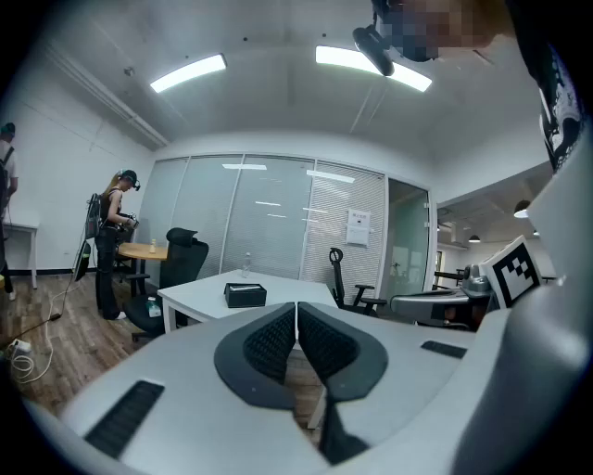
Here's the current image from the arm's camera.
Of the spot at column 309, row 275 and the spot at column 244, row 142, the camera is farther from the spot at column 244, row 142.
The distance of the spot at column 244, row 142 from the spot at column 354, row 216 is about 213 centimetres.
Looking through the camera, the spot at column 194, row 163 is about 200 centimetres away.
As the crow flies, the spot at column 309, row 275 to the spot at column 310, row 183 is 125 centimetres.
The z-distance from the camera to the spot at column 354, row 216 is 181 centimetres.
